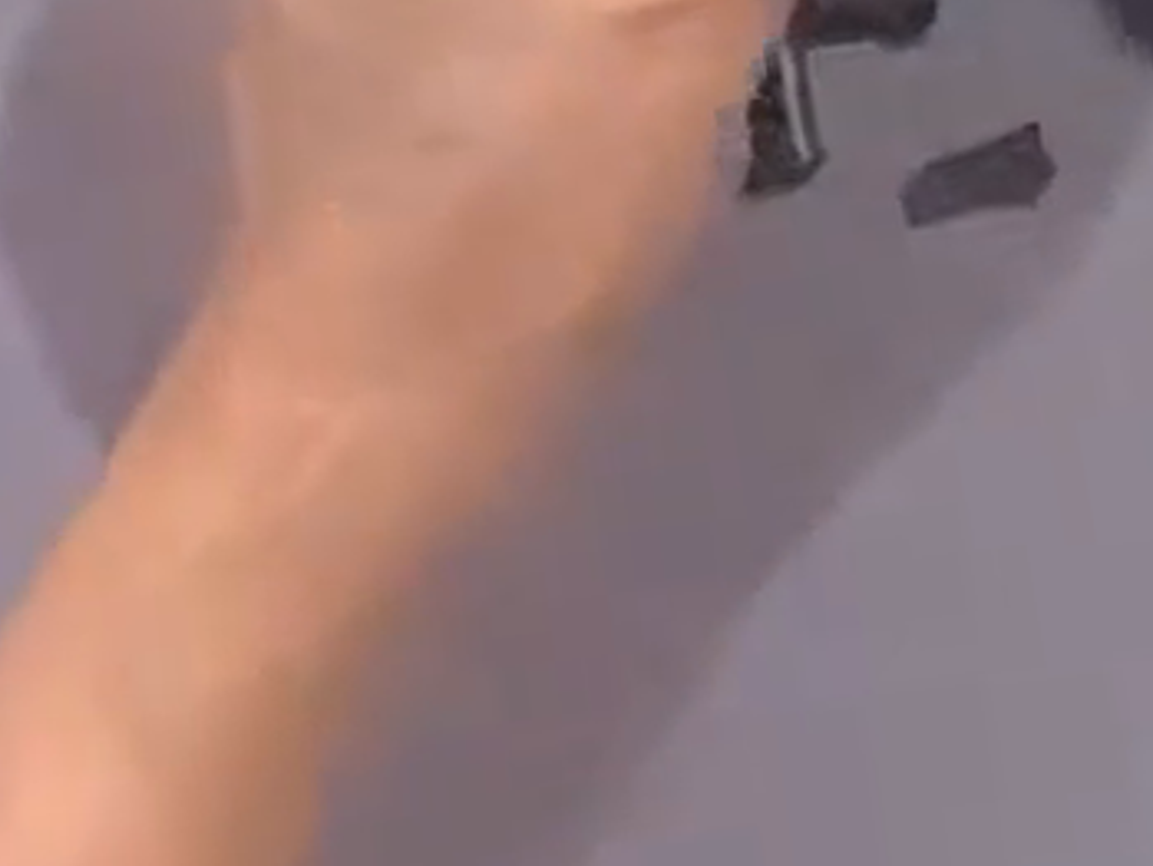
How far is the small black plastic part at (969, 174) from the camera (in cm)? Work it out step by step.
Edges: (902, 212), (1052, 156)
Physical span ≈ 2.1 cm
Apparent span = √((1052 - 902)² + (212 - 156)²) = 160 px
Focal length ≈ 2250 px
Distance from the camera = focal length × physical span / apparent span = 2250 × 2.1 / 160 = 29.5 cm
